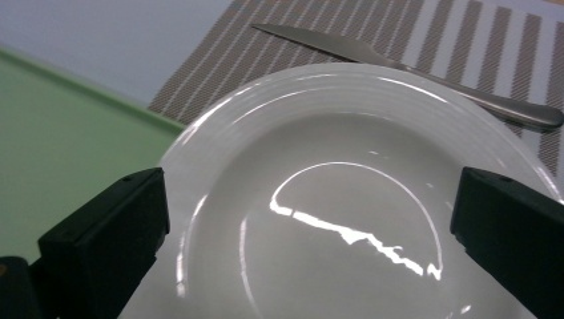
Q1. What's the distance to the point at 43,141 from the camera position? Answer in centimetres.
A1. Its depth is about 19.3 centimetres.

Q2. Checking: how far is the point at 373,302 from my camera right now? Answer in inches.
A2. I'd say 5.8 inches.

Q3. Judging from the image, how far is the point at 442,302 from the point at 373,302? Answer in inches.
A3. Best guess: 1.4 inches.

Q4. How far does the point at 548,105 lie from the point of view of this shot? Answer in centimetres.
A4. That's 19.8 centimetres.

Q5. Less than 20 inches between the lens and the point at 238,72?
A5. Yes

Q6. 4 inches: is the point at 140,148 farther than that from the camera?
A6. Yes

